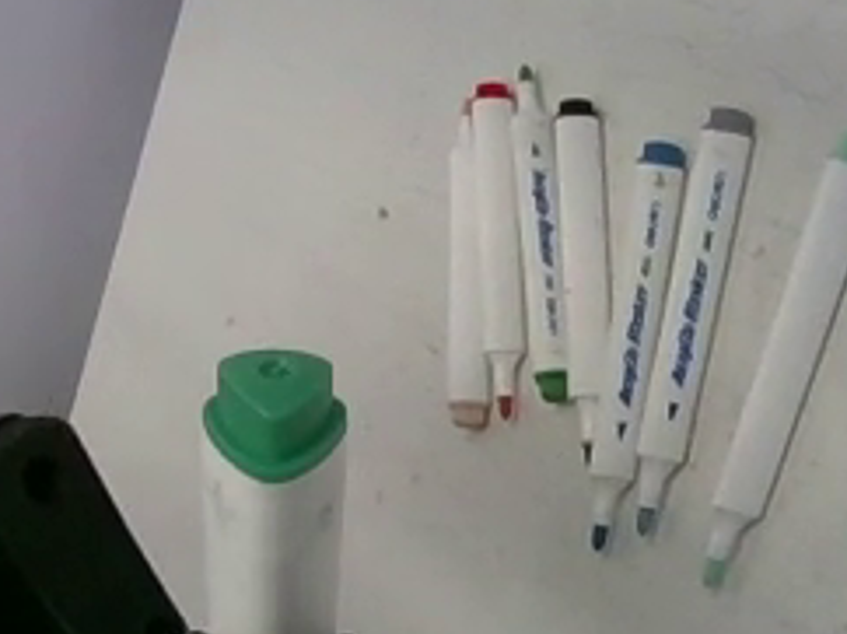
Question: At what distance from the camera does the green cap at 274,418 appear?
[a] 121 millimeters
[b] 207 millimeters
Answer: a

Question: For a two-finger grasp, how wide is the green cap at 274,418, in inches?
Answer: 0.5 inches

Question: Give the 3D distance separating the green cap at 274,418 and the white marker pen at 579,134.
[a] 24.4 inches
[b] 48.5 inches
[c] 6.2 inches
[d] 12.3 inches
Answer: d

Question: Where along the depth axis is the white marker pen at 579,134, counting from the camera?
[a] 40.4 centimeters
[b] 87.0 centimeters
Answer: a

